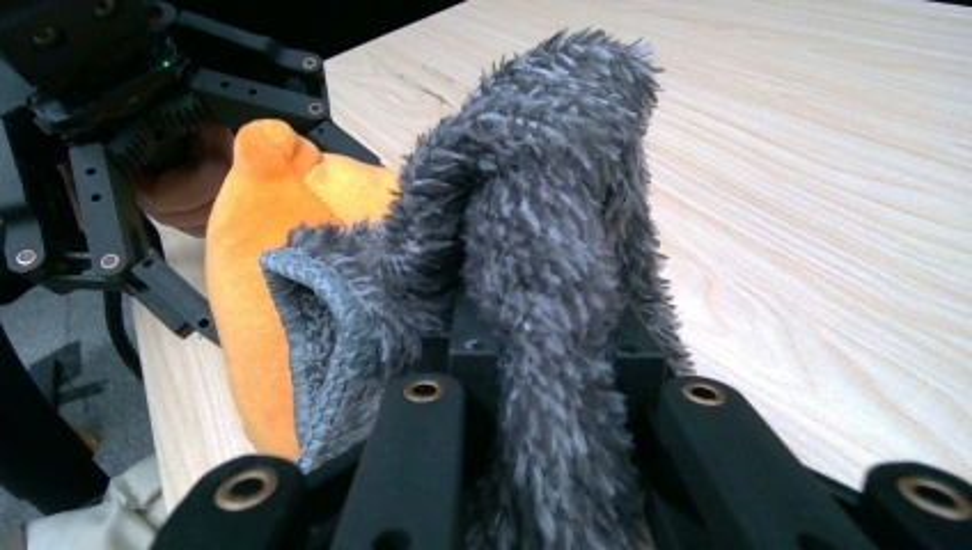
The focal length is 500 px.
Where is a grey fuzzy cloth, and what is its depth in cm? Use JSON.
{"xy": [551, 241], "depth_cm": 7.6}
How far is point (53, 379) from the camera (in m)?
1.210
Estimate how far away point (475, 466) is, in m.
0.075
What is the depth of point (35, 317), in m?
1.405
